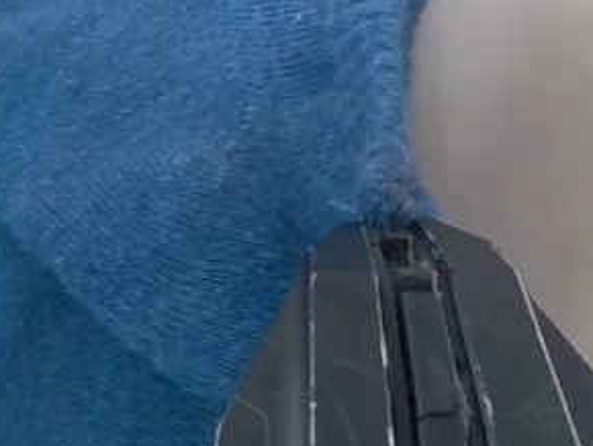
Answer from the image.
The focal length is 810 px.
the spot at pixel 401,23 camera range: 0.119 meters
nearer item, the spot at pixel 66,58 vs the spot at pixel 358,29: the spot at pixel 358,29
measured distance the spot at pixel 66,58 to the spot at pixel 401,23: 0.066 meters
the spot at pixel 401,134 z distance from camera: 0.106 meters
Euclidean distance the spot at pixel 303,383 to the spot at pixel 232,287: 0.045 meters
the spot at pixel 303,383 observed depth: 0.066 meters
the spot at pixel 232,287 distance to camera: 0.110 meters
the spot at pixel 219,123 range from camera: 0.124 meters
